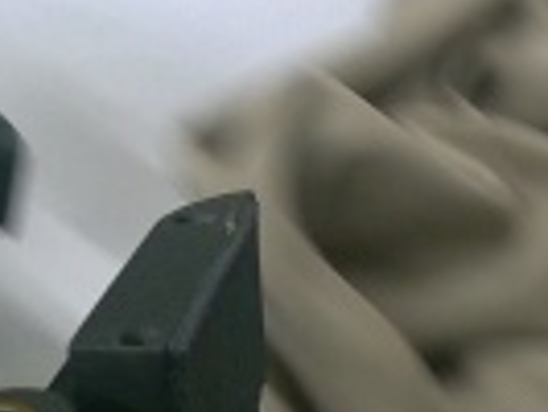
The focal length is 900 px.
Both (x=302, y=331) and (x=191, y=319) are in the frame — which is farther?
(x=302, y=331)

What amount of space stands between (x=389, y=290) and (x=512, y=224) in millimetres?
30

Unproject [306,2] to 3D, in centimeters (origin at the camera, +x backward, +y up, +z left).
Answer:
(-27.8, 6.1, -1.1)

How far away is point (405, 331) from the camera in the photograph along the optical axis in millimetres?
179

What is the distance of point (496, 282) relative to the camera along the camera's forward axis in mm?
180

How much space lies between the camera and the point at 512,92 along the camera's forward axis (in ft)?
0.733

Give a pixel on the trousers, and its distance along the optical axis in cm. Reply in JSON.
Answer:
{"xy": [471, 298], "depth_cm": 17.9}

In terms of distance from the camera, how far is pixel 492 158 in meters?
0.204

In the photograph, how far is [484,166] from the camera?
0.201m

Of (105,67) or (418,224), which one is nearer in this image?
(418,224)

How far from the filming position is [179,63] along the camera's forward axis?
273mm

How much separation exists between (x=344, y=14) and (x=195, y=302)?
0.197 meters

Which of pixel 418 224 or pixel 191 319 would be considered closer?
pixel 191 319

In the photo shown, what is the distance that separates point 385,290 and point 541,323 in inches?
1.32

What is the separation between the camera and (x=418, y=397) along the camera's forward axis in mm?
166

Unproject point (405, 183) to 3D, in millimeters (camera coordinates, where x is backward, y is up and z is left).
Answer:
(-186, 5, -28)

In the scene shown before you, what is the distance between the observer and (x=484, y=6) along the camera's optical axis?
243mm

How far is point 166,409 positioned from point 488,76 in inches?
6.94
